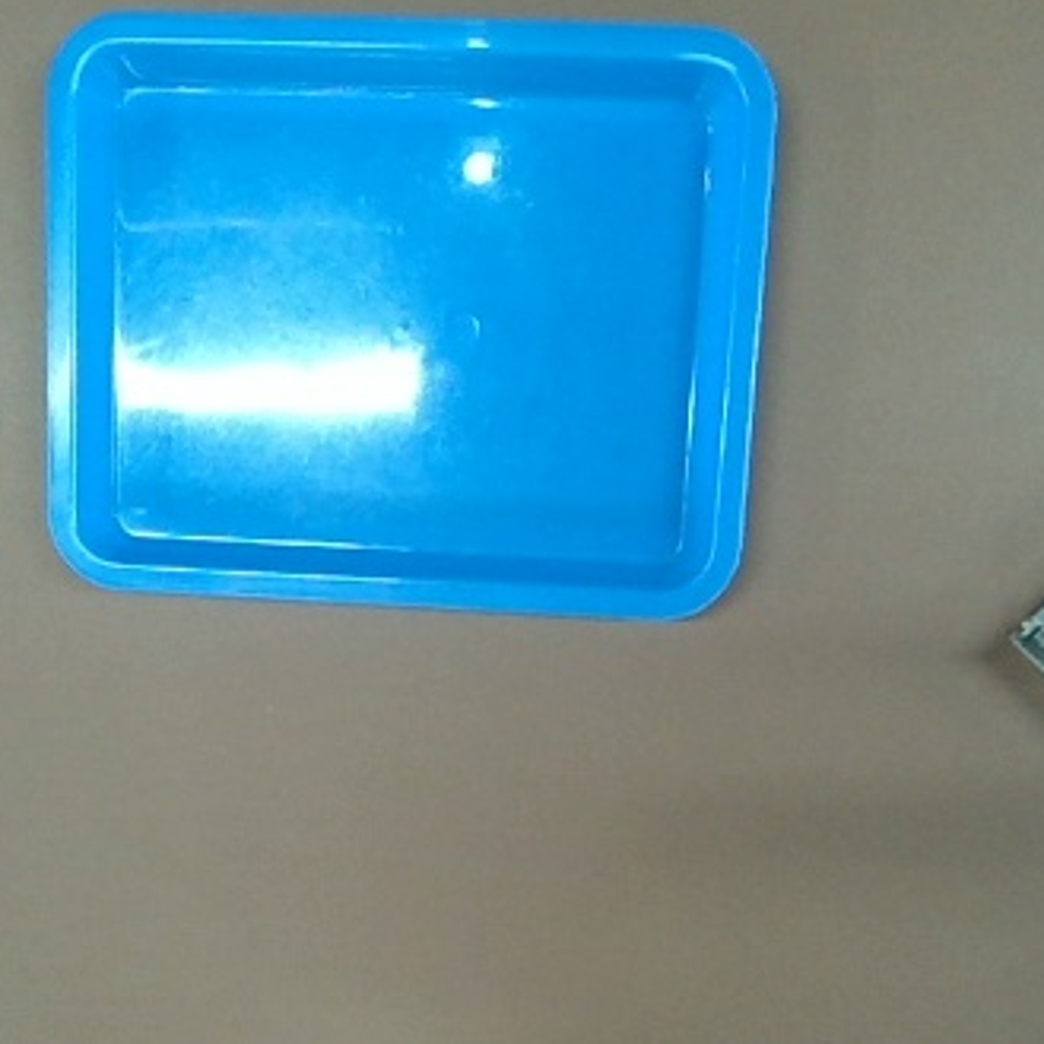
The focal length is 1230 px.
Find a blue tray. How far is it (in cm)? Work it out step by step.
Position in the image: (407, 287)
Edges: (52, 302), (759, 325)
Span in the image = sqrt((759 - 52)^2 + (325 - 302)^2) = 707 px
True span: about 33.1 cm
Distance = focal length * true span / span in the image = 1230 * 33.1 / 707 = 57.6 cm
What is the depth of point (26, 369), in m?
0.61
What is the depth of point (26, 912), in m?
0.66
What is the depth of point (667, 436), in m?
0.59
